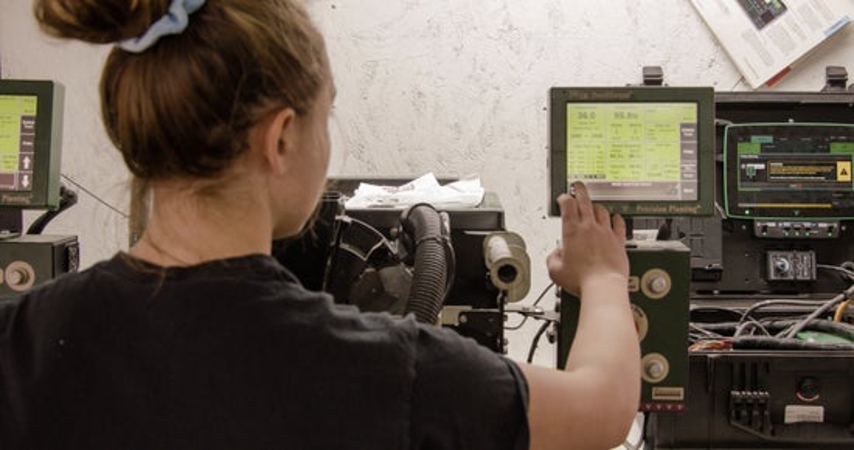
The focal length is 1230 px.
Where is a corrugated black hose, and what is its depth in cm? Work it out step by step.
Location: (427, 259)
Edges: (426, 204), (430, 323)
Span in the image = √((430 - 426)² + (323 - 204)²) = 119 px
Physical span ≈ 18.8 cm
Distance from the camera = focal length × physical span / span in the image = 1230 × 18.8 / 119 = 194.3 cm
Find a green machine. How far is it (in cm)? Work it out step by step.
Location: (651, 320)
Edges: (649, 241), (652, 410)
Span in the image = √((652 - 649)² + (410 - 241)²) = 169 px
Physical span ≈ 26.6 cm
Distance from the camera = focal length × physical span / span in the image = 1230 × 26.6 / 169 = 193.6 cm
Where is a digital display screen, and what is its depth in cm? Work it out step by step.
Location: (635, 148)
Edges: (550, 132), (713, 162)
Span in the image = √((713 - 550)² + (162 - 132)²) = 166 px
Physical span ≈ 25.6 cm
Distance from the camera = focal length × physical span / span in the image = 1230 × 25.6 / 166 = 189.7 cm
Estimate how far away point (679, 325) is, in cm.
193.9
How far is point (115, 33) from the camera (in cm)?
141.1
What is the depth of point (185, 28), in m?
1.407
